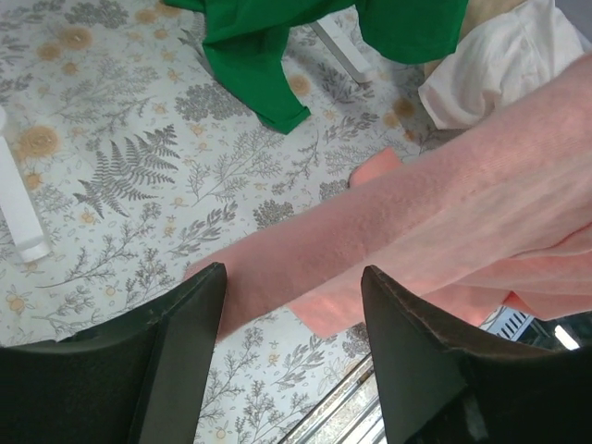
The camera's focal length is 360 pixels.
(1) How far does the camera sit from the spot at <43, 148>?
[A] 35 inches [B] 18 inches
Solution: B
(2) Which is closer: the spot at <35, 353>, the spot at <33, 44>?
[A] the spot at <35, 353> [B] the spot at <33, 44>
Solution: A
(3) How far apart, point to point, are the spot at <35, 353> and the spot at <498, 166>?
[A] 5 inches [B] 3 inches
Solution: A
